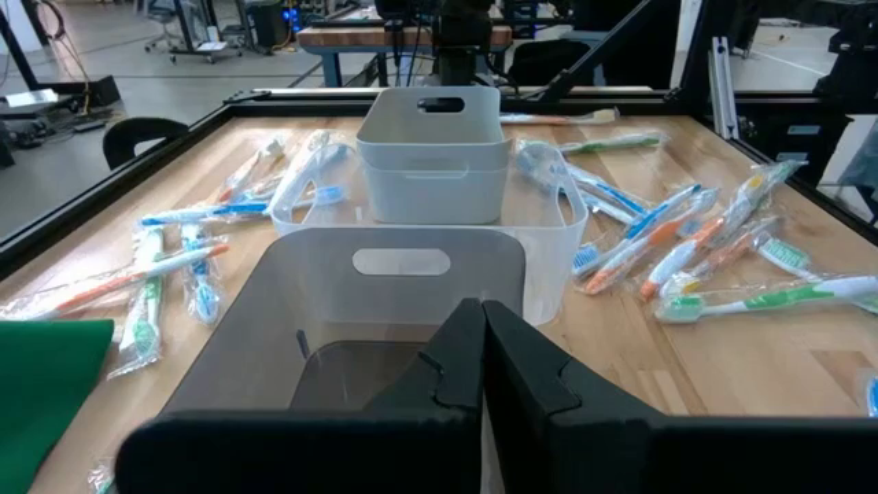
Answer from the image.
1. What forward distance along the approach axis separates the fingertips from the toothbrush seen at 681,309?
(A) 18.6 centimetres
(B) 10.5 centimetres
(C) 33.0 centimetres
A
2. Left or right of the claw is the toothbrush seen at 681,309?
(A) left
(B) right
B
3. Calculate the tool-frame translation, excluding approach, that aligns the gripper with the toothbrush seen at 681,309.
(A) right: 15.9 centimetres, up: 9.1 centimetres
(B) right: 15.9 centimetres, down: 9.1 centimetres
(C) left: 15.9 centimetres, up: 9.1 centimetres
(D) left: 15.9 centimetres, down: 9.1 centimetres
B
